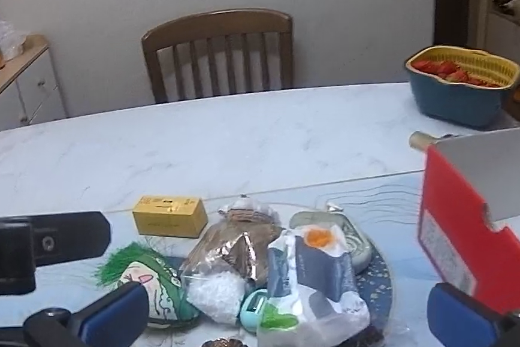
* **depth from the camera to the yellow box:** 451 millimeters
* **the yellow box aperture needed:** 41 millimeters
